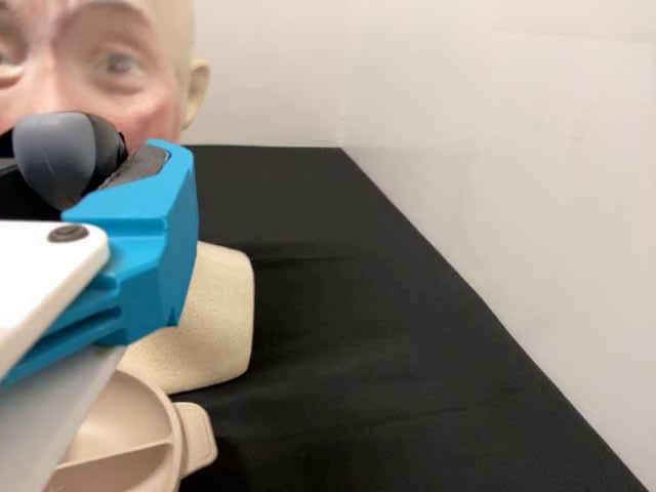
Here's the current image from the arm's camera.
the spot at 127,19-to-spot at 424,218 depth gap (cm) = 40
the spot at 568,146-to-spot at 271,36 depth gap (cm) = 49
the spot at 139,360-to-spot at 341,353 depth gap (cm) = 7
